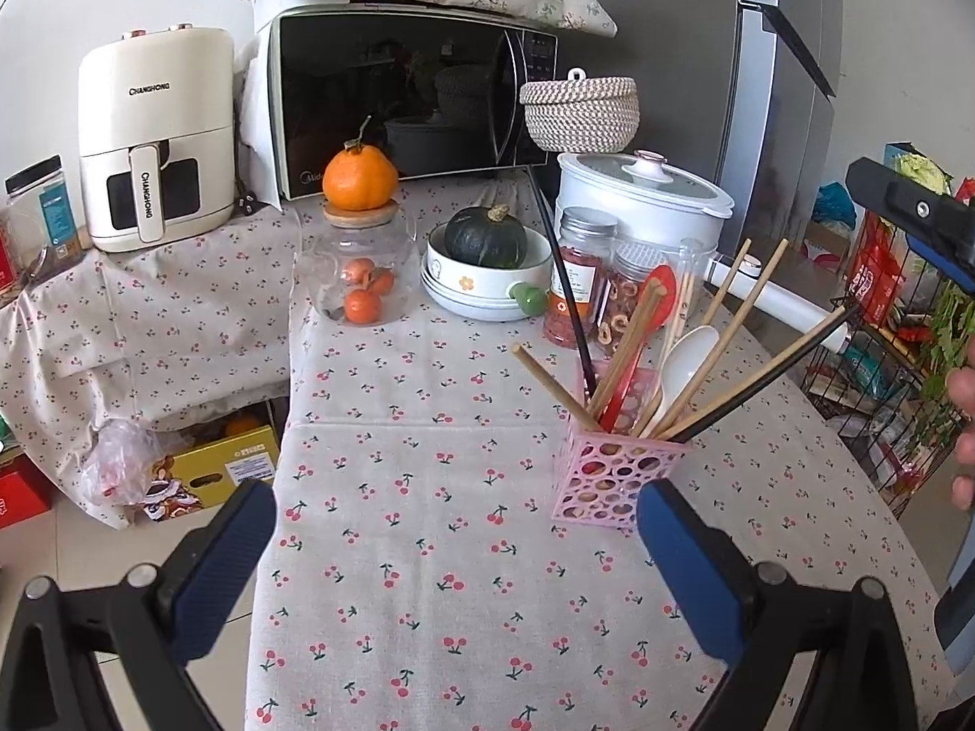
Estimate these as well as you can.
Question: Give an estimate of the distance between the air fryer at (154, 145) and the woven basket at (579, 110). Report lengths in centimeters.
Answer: 50.5

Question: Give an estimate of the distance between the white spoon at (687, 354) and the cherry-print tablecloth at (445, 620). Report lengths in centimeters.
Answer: 22.9

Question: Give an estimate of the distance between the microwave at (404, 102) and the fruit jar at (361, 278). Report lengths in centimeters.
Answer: 25.5

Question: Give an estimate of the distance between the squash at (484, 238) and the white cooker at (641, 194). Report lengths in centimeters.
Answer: 18.0

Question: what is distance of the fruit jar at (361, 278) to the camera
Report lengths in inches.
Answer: 18.7

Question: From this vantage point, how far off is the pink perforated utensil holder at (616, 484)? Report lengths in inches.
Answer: 10.4

